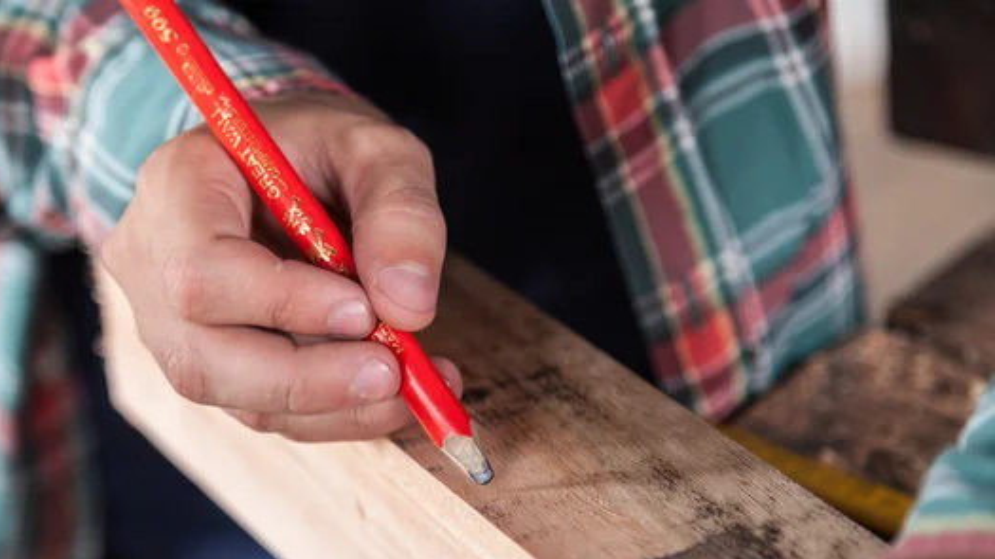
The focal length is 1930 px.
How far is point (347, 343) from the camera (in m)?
0.603
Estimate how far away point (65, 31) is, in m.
0.788
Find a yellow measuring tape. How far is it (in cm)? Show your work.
Location: (832, 484)
Edge pixels: (719, 427), (903, 520)
Span in the image = sqrt((903 - 719)**2 + (520 - 427)**2) = 206 px
Actual span ~ 7.5 cm
Distance = focal length * actual span / span in the image = 1930 * 7.5 / 206 = 70.3 cm
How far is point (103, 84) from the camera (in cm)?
75.5
